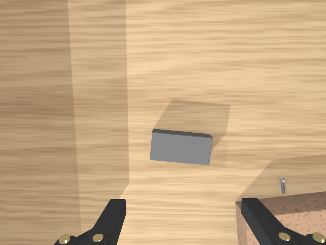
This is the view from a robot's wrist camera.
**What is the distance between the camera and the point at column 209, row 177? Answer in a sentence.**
The distance between the lens and the point at column 209, row 177 is 26.4 centimetres.

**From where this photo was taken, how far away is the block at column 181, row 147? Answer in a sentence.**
From the viewpoint of this photo, the block at column 181, row 147 is 23.5 centimetres away.

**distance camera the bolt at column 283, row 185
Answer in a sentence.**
The estimated depth of the bolt at column 283, row 185 from the camera is 26.2 centimetres.

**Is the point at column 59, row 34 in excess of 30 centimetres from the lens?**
no

